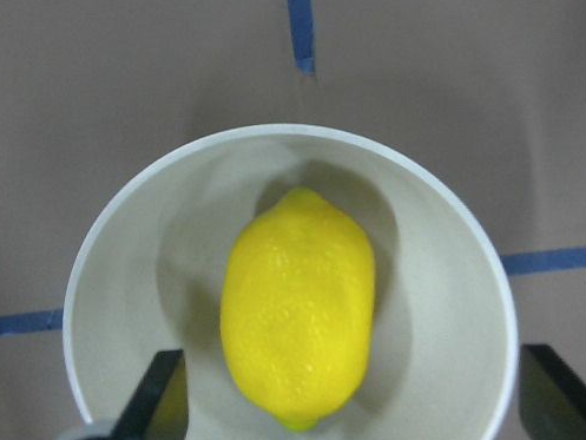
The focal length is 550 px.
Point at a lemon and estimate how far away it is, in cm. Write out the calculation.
Location: (297, 321)
Edge pixels: (220, 299), (373, 318)
Span in the image = sqrt((373 - 220)**2 + (318 - 299)**2) = 154 px
Physical span ~ 5.7 cm
Depth = focal length * physical span / span in the image = 550 * 5.7 / 154 = 20.4 cm
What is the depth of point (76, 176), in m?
0.25
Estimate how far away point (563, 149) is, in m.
0.24
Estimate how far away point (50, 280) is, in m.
0.26
